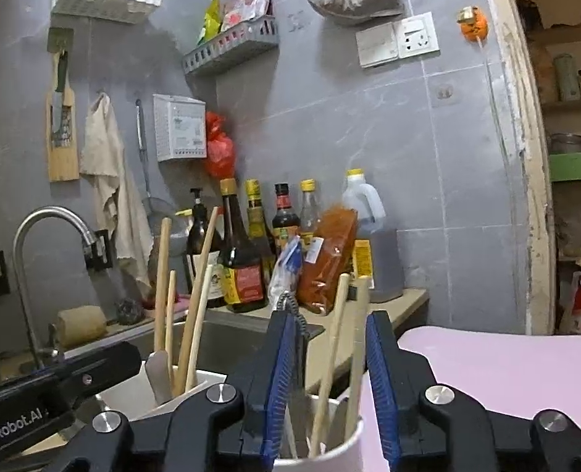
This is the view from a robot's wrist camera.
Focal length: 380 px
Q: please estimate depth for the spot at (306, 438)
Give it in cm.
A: 17.6 cm
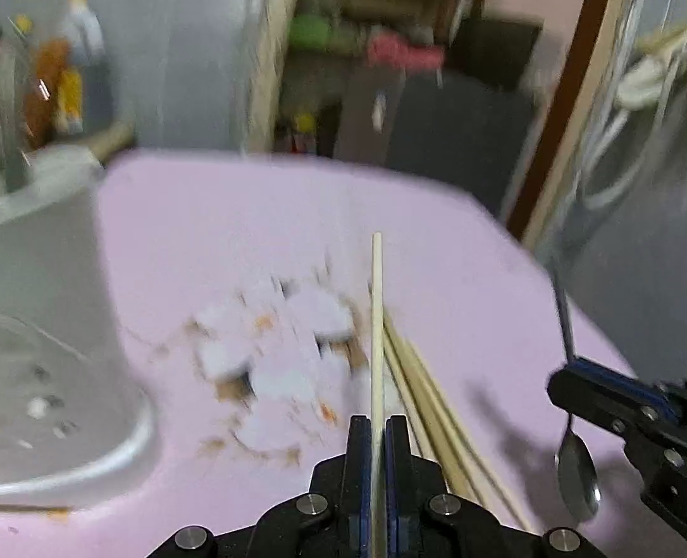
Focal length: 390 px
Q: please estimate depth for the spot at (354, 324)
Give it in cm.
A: 25.0 cm
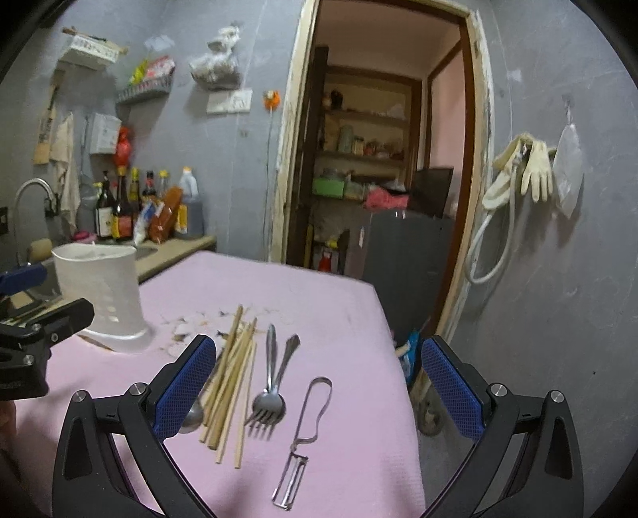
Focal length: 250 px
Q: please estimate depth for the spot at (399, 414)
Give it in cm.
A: 21.8 cm
